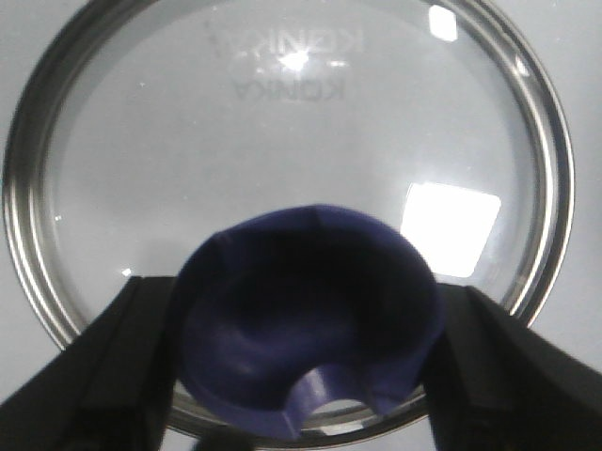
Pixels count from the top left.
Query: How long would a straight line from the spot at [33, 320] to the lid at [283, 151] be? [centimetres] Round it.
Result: 11 cm
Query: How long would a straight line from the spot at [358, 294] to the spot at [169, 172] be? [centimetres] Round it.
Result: 8 cm
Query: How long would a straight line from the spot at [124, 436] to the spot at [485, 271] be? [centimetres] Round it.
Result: 13 cm
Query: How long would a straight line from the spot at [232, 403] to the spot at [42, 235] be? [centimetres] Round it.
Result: 10 cm
